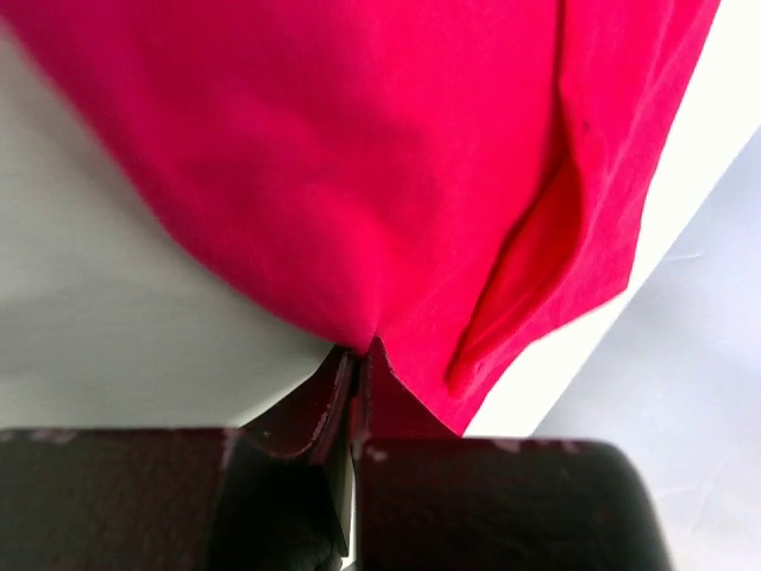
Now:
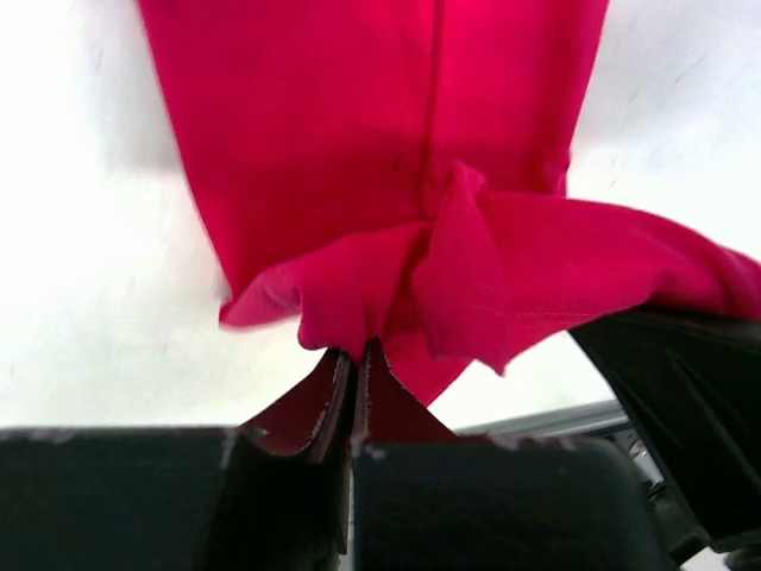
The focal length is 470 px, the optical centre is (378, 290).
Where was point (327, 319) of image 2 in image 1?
moved
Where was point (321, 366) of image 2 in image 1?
on the gripper
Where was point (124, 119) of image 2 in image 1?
out of view
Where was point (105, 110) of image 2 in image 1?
out of view
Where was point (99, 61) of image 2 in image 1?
out of view
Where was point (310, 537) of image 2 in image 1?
on the gripper
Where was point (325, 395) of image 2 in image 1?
on the gripper
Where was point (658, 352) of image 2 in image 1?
out of view
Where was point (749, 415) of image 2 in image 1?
out of view
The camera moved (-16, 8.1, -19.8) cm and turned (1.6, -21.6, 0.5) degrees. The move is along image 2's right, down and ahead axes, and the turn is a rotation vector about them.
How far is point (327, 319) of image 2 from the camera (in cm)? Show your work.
In image 1: it moved, so can't triangulate
Estimated depth ~ 13.4 cm
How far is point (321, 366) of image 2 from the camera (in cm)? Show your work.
In image 1: it moves with the camera, so can't triangulate
Estimated depth ~ 11.3 cm
